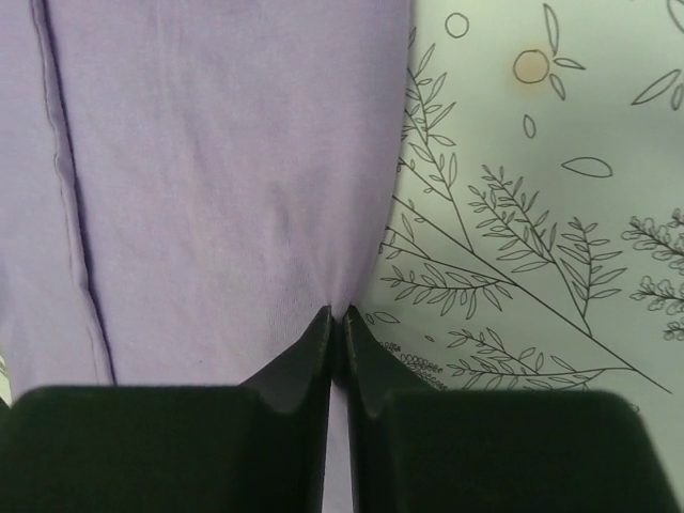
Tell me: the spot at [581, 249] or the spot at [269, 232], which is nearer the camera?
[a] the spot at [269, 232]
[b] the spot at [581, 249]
[b]
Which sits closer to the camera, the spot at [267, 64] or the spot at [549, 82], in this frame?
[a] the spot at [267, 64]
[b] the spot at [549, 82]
[b]
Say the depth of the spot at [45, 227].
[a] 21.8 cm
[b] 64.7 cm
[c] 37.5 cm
[a]
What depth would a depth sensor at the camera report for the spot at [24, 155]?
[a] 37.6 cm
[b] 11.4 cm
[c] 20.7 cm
[c]
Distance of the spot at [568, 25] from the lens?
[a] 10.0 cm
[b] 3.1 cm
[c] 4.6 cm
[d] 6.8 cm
[a]
